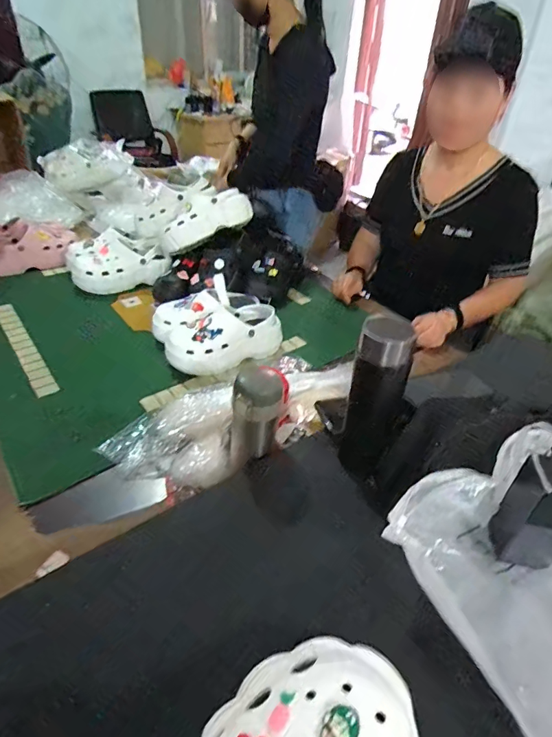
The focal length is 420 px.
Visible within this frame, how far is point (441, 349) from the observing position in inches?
39.59

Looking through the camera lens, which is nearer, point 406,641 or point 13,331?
point 406,641

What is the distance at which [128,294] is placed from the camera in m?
1.073

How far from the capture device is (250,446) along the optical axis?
572 millimetres

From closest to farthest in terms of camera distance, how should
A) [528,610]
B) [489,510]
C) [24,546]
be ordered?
[528,610] → [489,510] → [24,546]

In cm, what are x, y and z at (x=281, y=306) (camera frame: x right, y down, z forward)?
(1.3, -16.2, 109.3)

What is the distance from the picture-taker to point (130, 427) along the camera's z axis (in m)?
0.729

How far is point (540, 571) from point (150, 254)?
1.025 m

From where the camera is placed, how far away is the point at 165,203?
1.112 m

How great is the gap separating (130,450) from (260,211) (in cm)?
73.0

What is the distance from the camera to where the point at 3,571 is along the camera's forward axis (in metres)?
0.559

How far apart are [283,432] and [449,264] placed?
2.333 feet

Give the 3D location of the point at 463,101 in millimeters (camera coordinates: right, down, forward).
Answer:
(405, -575, 906)

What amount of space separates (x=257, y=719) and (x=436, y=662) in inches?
7.67

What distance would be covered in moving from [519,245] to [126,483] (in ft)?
3.387

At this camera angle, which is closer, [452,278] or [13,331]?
[13,331]

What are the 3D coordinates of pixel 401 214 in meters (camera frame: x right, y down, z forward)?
(0.338, -0.414, 1.133)

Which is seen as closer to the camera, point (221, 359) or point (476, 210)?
point (221, 359)

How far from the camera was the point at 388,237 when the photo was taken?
47.28 inches

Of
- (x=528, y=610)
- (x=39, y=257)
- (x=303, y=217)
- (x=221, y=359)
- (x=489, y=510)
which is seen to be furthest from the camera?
(x=303, y=217)

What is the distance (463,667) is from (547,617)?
100 millimetres

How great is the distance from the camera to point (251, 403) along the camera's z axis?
0.510m

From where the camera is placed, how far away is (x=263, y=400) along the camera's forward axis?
518 mm
